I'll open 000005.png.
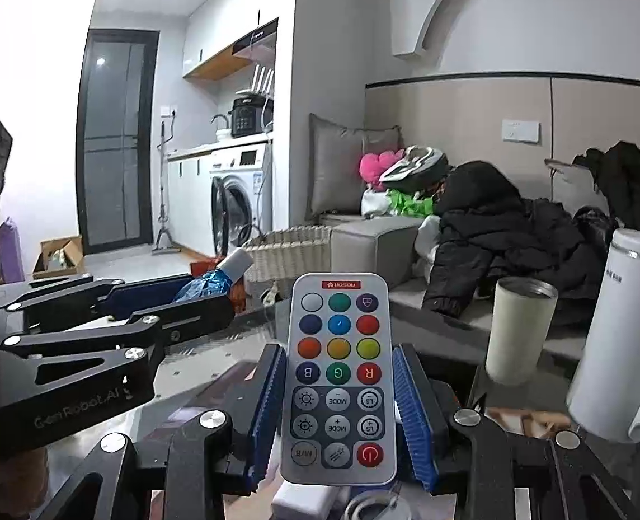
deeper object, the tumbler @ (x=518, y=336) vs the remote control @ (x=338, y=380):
the tumbler
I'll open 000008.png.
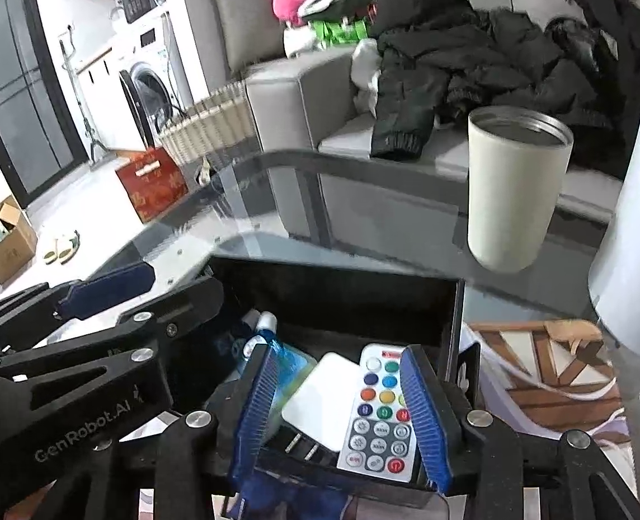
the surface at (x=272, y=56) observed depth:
1.208 m
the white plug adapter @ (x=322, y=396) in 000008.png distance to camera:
0.194 m
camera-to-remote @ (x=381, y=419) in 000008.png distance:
0.172 m
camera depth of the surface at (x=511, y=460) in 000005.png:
0.056 m
